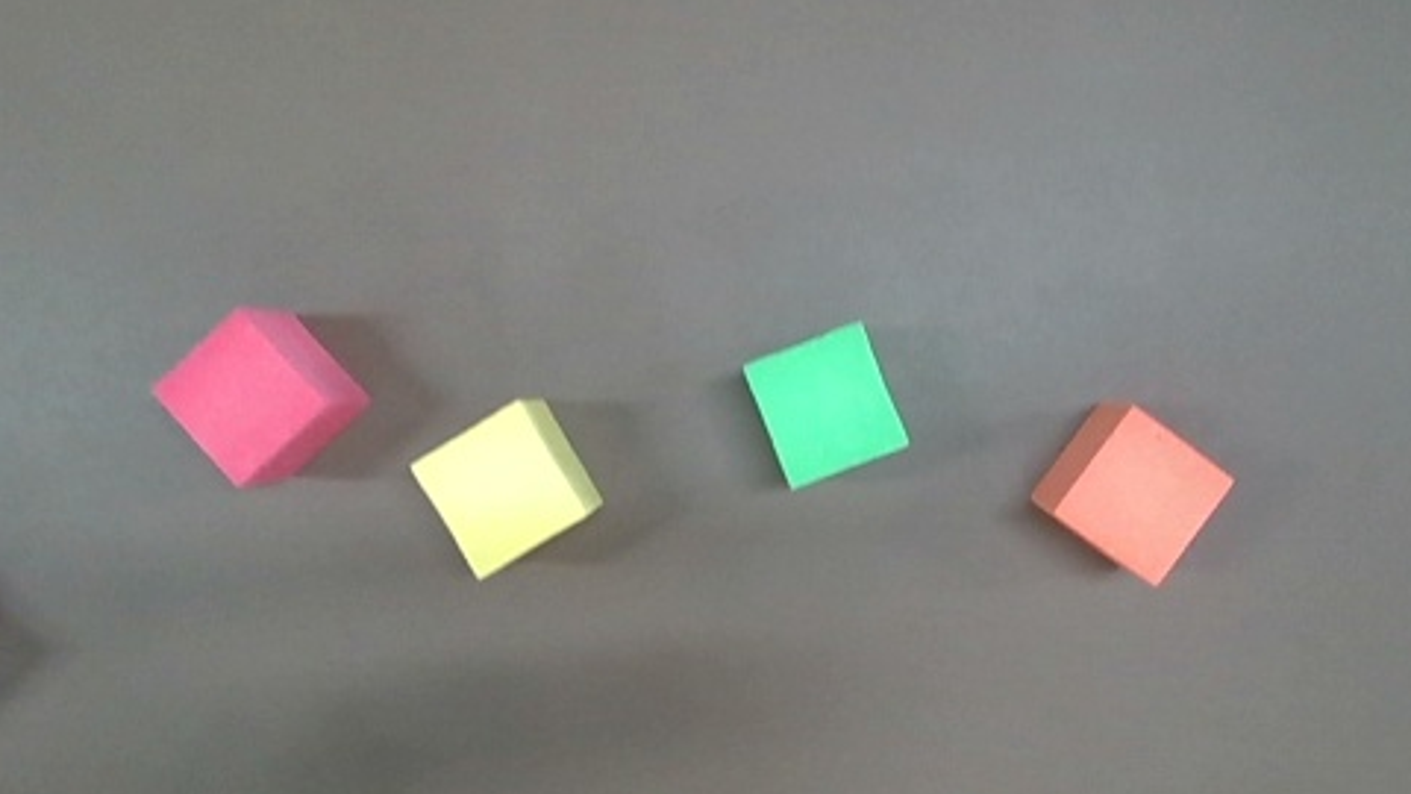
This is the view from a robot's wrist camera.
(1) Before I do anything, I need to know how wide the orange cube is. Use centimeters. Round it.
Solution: 7 centimetres
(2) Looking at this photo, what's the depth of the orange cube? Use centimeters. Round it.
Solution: The depth is 52 centimetres.
